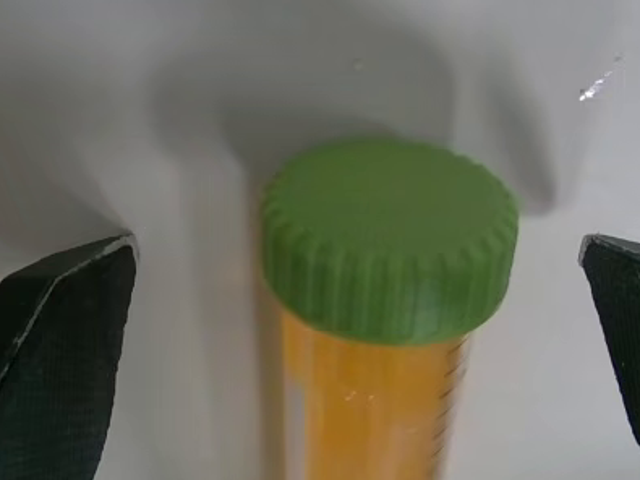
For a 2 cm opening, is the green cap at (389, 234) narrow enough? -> no
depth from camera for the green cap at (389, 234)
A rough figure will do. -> The green cap at (389, 234) appears at a camera distance of 8 cm.
